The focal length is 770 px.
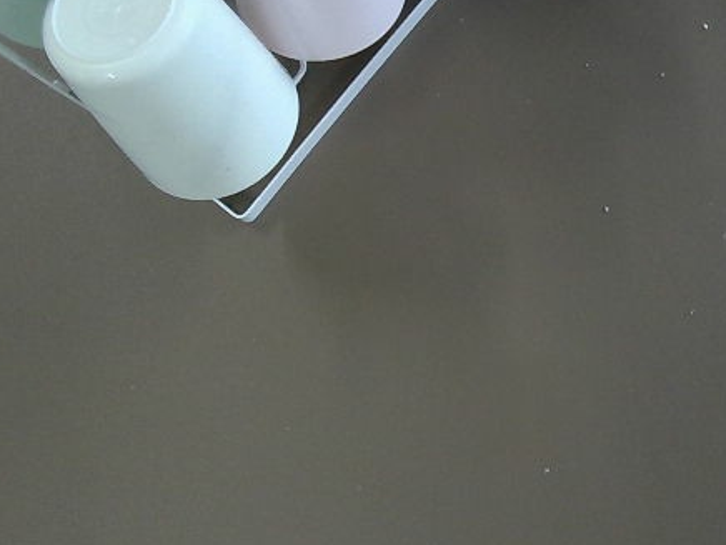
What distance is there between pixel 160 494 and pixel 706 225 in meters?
0.308

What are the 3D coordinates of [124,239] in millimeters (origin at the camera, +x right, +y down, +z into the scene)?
(-127, -18, 426)

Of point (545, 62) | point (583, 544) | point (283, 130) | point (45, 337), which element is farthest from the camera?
point (45, 337)

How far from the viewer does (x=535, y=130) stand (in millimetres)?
397

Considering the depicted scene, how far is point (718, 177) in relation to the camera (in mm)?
379

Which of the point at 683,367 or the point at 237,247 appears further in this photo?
the point at 237,247

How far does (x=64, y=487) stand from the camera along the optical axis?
417mm

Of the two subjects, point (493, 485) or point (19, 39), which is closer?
point (19, 39)

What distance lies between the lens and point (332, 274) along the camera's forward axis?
406 millimetres

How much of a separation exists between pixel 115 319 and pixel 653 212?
11.24 inches

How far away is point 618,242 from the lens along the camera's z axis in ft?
1.261

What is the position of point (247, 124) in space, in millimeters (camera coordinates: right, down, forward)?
(-44, -57, 298)

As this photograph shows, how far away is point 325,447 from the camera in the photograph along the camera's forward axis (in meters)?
0.398

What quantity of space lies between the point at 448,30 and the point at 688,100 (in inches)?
5.17

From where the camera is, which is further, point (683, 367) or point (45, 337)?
point (45, 337)

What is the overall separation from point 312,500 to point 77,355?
0.146m

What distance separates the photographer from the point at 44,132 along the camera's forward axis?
1.445ft

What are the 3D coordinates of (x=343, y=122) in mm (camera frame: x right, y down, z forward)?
(-10, -80, 414)

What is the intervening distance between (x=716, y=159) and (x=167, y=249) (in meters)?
0.290

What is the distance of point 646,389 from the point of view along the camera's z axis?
37.5cm

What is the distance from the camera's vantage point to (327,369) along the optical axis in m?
0.402

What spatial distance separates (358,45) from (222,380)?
0.188 m

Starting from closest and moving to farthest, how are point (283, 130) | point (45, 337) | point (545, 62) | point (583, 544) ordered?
point (283, 130) < point (583, 544) < point (545, 62) < point (45, 337)
